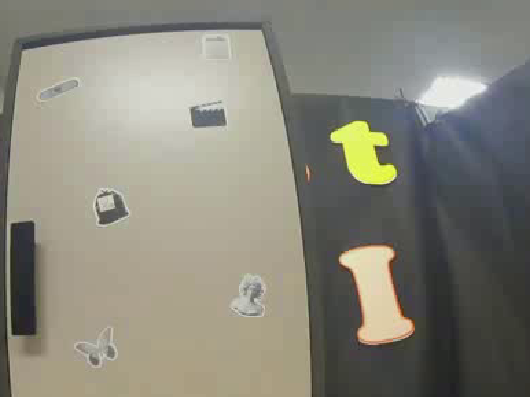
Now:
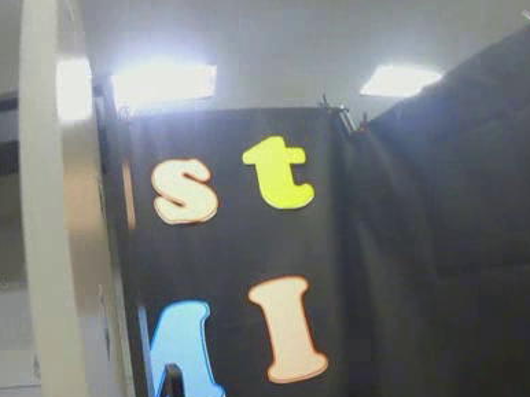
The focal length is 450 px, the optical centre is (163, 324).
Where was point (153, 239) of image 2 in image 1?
hidden
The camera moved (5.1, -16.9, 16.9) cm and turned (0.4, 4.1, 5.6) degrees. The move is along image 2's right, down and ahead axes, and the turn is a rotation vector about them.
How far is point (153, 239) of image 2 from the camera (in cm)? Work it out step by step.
Match in image 1: hidden, so can't triangulate
Estimated depth: about 116.3 cm
